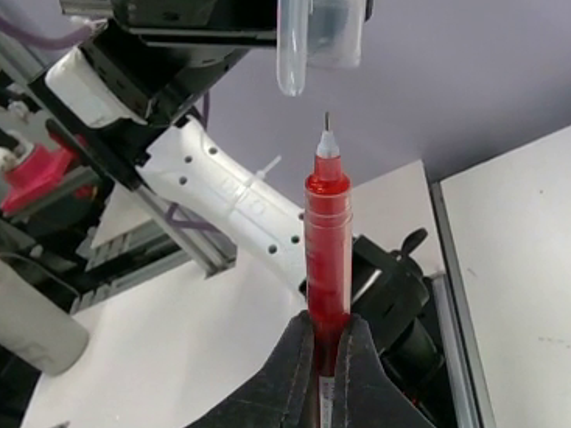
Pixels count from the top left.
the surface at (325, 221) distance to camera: 12.4 centimetres
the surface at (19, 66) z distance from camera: 66.6 centimetres
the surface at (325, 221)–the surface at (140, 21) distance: 6.9 centimetres
